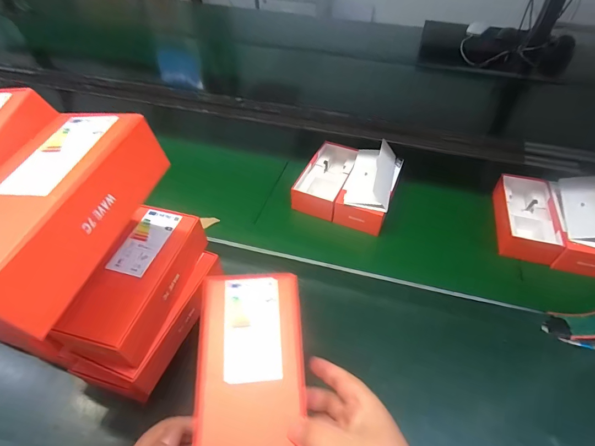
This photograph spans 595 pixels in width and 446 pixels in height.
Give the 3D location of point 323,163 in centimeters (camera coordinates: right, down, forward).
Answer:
(5.7, -12.8, 76.1)

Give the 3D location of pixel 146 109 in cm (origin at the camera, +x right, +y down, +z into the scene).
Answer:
(-51.9, -39.2, 124.2)

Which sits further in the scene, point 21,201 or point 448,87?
point 448,87

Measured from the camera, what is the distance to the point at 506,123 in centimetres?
126.5

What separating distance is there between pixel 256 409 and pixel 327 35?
2100 millimetres

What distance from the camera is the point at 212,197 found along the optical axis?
81.9 cm

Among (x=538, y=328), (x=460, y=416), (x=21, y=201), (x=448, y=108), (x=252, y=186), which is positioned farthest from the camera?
(x=448, y=108)

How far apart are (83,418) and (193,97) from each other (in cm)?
79.8

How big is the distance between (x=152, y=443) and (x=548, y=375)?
1.676 ft

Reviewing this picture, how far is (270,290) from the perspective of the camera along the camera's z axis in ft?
1.19

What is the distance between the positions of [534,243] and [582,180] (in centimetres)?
17.4

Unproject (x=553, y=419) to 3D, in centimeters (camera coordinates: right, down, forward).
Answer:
(34.0, 26.1, 45.3)

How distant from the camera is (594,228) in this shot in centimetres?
57.1

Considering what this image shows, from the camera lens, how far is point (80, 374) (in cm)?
45.8

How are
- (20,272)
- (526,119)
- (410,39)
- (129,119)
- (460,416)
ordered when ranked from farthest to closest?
(410,39)
(526,119)
(460,416)
(129,119)
(20,272)

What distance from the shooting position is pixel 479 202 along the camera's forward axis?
0.75m

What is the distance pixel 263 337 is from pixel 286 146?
1185mm

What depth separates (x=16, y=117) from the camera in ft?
1.01

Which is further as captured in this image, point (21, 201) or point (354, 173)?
point (354, 173)

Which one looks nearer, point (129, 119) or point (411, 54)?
point (129, 119)

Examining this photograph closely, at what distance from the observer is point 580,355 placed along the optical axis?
0.50 m

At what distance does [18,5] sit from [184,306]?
5.904ft

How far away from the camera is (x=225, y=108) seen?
3.264 ft
